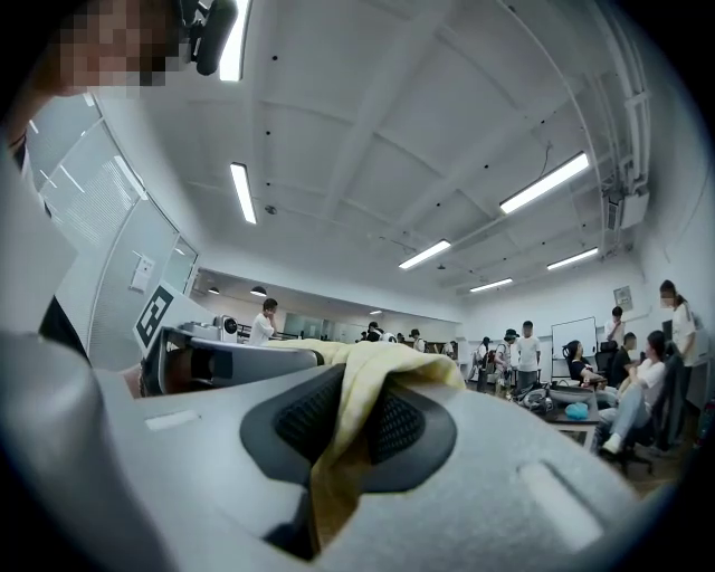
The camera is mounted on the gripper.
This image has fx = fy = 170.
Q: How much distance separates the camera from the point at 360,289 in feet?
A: 14.0
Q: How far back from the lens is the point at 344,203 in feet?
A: 10.5
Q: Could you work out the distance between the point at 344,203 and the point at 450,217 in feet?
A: 7.0
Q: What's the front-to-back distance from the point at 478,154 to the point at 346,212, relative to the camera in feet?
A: 5.6
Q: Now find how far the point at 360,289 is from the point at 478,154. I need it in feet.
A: 11.8
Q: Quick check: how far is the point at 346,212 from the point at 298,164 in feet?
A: 4.4
